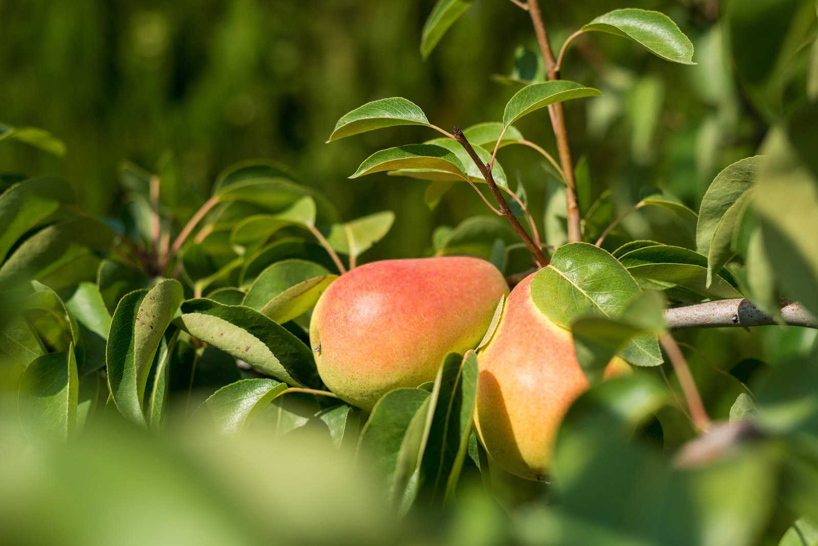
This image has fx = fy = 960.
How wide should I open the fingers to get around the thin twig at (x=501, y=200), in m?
About 0.003 m across.

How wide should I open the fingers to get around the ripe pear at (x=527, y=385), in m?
About 0.065 m across.

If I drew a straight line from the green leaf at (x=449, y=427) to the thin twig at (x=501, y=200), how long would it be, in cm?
Best guess: 10.8 cm.

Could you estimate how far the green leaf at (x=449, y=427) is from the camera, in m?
Maybe 0.386 m.

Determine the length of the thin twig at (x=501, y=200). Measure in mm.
74 mm.

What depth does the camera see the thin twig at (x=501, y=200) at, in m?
Depth: 0.433 m.

